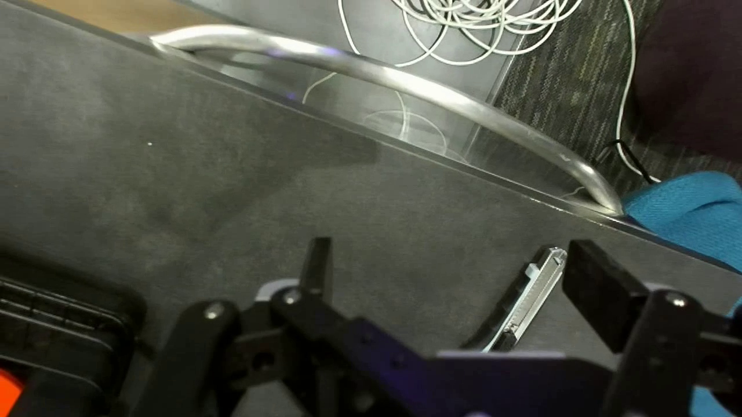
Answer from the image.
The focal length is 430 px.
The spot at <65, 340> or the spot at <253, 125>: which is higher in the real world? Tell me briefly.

It's the spot at <65, 340>.

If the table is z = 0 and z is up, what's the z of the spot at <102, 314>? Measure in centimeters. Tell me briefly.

It's 4.1 centimetres up.

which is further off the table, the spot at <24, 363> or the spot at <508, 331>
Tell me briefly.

It's the spot at <24, 363>.

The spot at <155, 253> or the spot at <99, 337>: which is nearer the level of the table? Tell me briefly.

It's the spot at <155, 253>.

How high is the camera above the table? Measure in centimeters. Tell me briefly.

The camera is at 36.8 centimetres.

